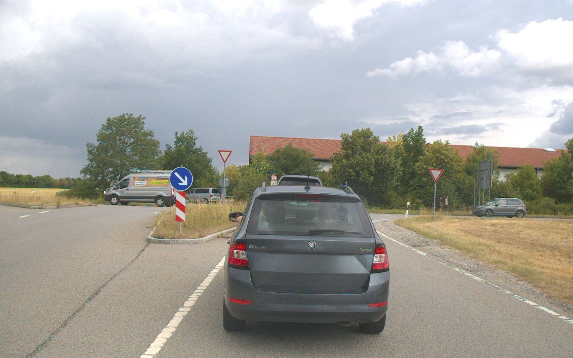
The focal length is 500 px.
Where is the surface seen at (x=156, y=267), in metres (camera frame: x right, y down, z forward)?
(-2.28, 1.48, 8.76)

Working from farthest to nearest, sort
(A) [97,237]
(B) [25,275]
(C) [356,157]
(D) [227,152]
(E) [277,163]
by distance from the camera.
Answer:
(E) [277,163] → (C) [356,157] → (D) [227,152] → (A) [97,237] → (B) [25,275]

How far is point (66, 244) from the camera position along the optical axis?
462 inches

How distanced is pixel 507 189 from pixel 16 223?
47554 mm

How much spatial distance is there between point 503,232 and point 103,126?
4083 cm

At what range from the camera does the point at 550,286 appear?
8092mm

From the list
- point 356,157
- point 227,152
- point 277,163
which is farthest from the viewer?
point 277,163

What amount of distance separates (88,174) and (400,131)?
38702mm

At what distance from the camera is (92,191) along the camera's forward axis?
49.2 metres

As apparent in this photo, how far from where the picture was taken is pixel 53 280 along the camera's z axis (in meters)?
7.65

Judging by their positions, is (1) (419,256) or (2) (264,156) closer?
(1) (419,256)

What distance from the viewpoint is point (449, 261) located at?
11.0m

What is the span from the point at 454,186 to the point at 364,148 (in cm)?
1021

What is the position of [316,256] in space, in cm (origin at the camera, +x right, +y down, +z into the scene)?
(26, 64, 436)

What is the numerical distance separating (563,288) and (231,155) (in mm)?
21937

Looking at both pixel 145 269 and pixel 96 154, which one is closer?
pixel 145 269

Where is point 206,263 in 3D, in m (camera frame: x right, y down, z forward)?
(-1.49, 1.50, 9.33)

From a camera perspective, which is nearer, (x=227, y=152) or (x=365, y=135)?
(x=227, y=152)

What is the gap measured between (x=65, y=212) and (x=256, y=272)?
69.0ft

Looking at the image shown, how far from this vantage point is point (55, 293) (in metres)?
6.62

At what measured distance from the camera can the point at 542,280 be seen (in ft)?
28.3

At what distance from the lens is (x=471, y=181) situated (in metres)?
51.9

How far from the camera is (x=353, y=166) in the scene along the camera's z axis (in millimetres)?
50568
